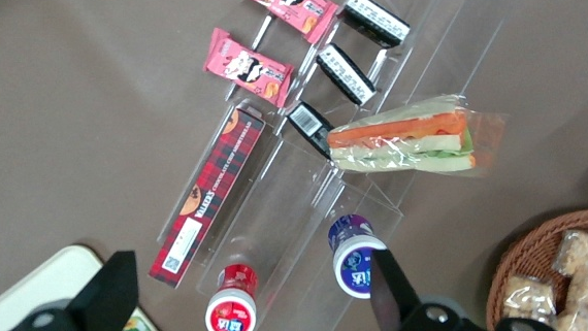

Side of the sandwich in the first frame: right.
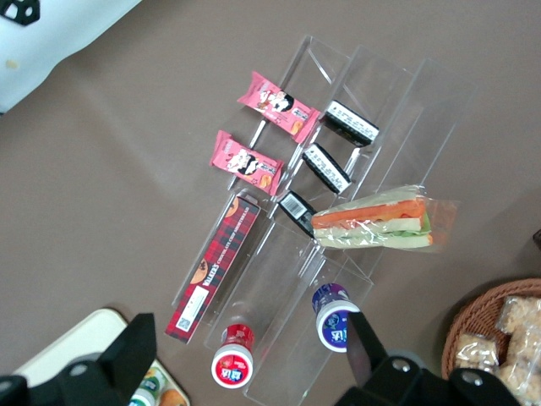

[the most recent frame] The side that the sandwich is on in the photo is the right.
